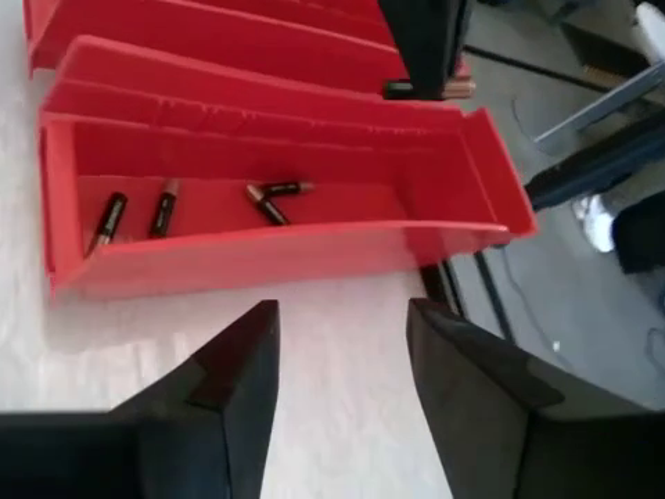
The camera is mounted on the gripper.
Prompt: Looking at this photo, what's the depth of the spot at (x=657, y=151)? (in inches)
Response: The z-distance from the camera to the spot at (x=657, y=151) is 59.4 inches.

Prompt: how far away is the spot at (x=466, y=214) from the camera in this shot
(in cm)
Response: The spot at (x=466, y=214) has a depth from the camera of 35.0 centimetres.

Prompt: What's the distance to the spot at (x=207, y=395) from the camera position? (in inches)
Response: Seen from the camera, the spot at (x=207, y=395) lies at a depth of 2.4 inches.

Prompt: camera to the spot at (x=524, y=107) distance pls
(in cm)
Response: From the viewpoint of this photo, the spot at (x=524, y=107) is 258.4 centimetres away.

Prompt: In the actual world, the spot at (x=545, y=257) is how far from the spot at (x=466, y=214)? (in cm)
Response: distance from the spot at (x=545, y=257) to the spot at (x=466, y=214) is roughly 206.8 centimetres

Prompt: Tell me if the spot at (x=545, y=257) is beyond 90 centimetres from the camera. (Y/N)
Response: Y

